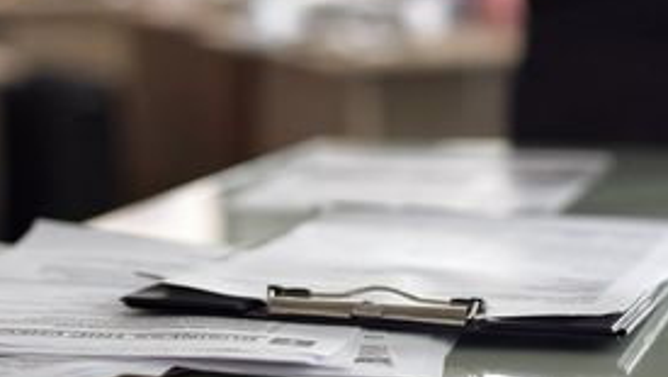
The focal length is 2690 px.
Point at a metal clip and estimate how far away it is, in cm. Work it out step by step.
Location: (370, 307)
Edge pixels: (265, 300), (482, 312)
Size in pixels = √((482 − 265)² + (312 − 300)²) = 217 px
True size ≈ 10.1 cm
Depth = focal length × true size / size in pixels = 2690 × 10.1 / 217 = 125.2 cm
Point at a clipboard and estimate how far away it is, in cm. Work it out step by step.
Location: (394, 310)
Edge pixels: (122, 300), (642, 319)
Size in pixels = √((642 − 122)² + (319 − 300)²) = 520 px
True size ≈ 24.2 cm
Depth = focal length × true size / size in pixels = 2690 × 24.2 / 520 = 125.2 cm
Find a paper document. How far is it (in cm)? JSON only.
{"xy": [477, 261], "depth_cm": 137.8}
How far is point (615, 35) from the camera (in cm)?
188.4
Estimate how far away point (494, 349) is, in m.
1.255
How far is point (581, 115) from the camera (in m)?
1.940
